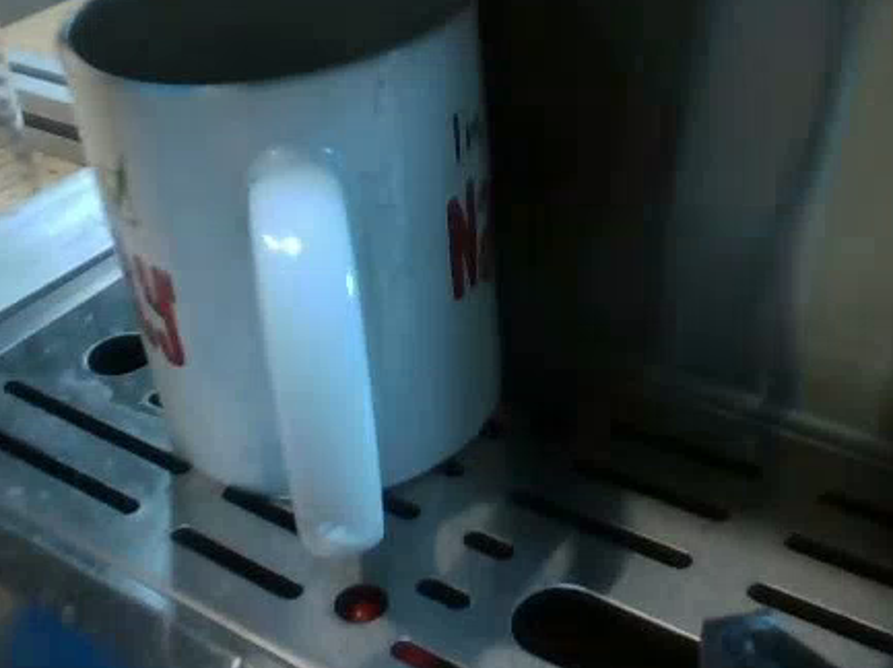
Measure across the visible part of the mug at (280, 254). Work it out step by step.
True size ~ 7.3 cm
Edge pixels: (125, 268), (487, 236)
Apparent size = sqrt((487 - 125)**2 + (268 - 236)**2) = 363 px
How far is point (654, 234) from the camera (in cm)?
26.8
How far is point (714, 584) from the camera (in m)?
0.240
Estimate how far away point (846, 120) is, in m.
0.228
